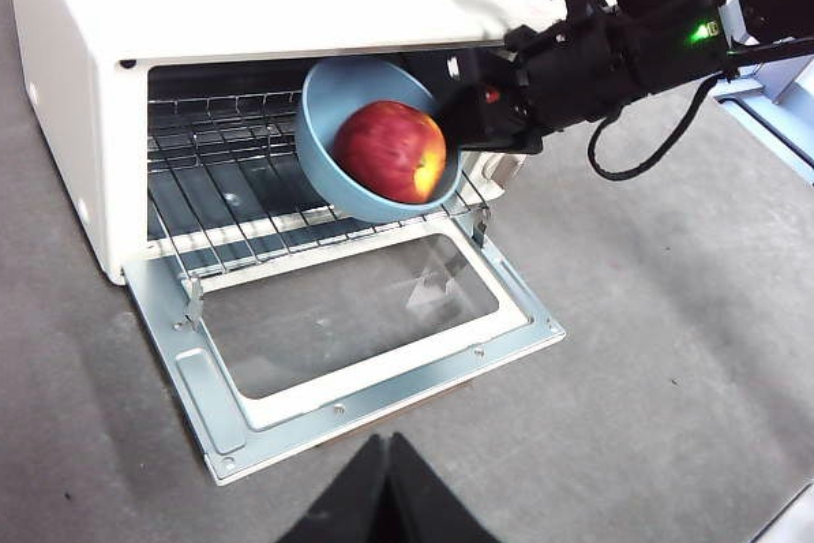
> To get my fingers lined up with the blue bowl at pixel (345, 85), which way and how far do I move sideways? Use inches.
Approximately 1.2 in left.
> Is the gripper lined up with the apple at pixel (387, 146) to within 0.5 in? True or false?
False.
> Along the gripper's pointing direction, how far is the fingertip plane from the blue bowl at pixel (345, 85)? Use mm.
Roughly 359 mm ahead of the tips.
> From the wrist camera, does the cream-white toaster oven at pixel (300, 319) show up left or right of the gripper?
That's left.
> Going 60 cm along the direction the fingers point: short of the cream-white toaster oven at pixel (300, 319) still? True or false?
False.
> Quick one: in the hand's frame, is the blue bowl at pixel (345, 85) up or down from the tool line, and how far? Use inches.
The up/down move of the end effector in its own frame that lines it up with the blue bowl at pixel (345, 85) is 2.4 in up.
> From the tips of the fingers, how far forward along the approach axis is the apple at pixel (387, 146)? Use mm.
Roughly 310 mm.
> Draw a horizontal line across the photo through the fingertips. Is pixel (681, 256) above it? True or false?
True.
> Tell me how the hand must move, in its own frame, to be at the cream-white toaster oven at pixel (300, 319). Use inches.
Move 2.7 in left, 4.3 in down and 13.3 in forward.
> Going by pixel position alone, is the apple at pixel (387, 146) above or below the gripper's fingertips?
The apple at pixel (387, 146) appears above the gripper's fingertips in the camera image.
